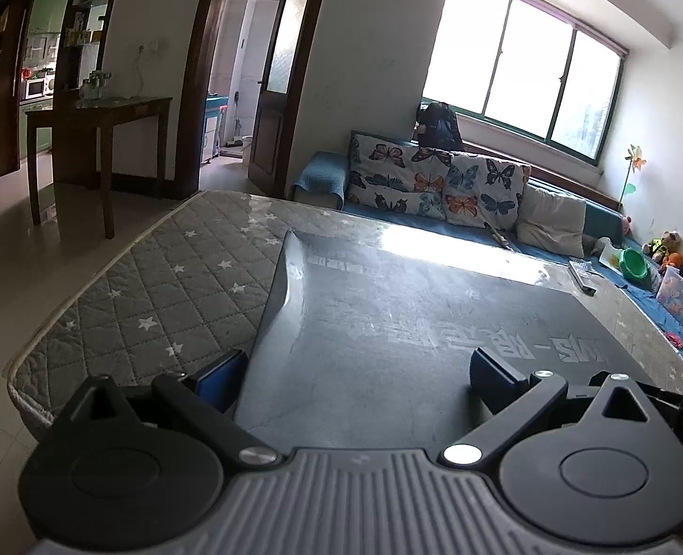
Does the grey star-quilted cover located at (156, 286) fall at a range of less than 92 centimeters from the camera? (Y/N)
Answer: Y
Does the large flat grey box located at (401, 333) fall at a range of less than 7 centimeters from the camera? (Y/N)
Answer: N
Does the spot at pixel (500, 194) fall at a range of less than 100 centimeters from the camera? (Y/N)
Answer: N
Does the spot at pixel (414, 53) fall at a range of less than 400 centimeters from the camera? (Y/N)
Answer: Y
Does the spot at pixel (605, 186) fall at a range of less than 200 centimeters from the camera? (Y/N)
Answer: N
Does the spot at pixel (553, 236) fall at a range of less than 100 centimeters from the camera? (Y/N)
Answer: N
